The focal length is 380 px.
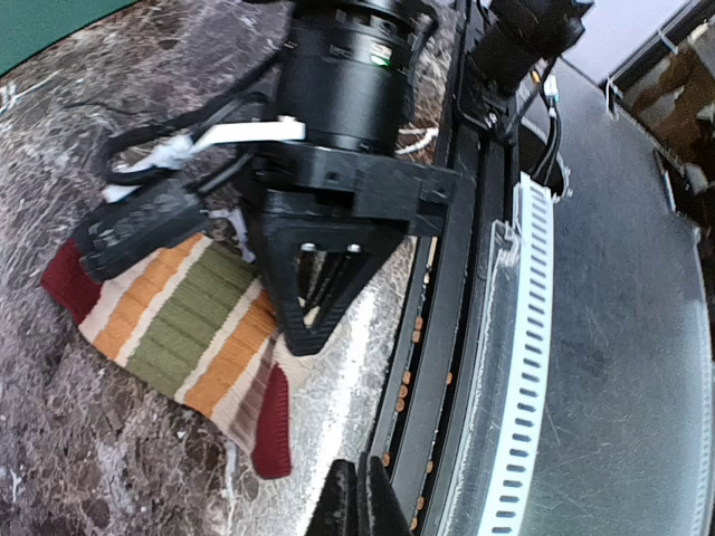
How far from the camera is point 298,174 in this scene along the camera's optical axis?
0.372 feet

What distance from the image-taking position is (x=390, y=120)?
14.3 centimetres

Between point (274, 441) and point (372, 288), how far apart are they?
0.372ft

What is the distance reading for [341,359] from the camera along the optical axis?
8.41 inches

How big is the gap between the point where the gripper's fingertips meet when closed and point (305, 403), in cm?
11.3

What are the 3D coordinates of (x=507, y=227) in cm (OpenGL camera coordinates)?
(12.3, 3.3, -27.8)

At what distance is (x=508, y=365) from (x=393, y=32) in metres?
0.216

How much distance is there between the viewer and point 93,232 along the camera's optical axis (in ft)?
0.376

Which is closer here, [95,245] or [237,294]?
[95,245]

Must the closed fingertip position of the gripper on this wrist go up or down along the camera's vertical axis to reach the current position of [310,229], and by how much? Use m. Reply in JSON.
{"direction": "up", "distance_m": 0.067}

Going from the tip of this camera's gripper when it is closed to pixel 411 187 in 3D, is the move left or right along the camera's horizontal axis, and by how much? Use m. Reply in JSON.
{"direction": "right", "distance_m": 0.020}

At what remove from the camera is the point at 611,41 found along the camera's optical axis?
43.1cm

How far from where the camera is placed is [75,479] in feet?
0.467

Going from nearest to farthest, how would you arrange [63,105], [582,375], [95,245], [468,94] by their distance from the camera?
[95,245] < [63,105] < [582,375] < [468,94]

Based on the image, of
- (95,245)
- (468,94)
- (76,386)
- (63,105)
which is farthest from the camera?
(468,94)

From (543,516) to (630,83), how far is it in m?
0.624

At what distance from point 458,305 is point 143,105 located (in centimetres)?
26.2

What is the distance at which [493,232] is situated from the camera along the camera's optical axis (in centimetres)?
28.3

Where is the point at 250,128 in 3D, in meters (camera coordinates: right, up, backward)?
(-0.033, 0.048, -0.122)

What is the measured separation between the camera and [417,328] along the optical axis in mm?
241

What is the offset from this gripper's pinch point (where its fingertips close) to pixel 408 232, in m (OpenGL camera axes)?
(0.021, 0.066, -0.056)

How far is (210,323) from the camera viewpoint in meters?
0.186

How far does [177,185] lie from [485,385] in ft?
0.698

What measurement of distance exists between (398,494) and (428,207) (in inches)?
6.33

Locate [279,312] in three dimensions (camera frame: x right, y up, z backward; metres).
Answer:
(-0.031, -0.019, -0.172)

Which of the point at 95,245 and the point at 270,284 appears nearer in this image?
the point at 95,245

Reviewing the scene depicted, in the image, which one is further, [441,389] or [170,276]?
[441,389]
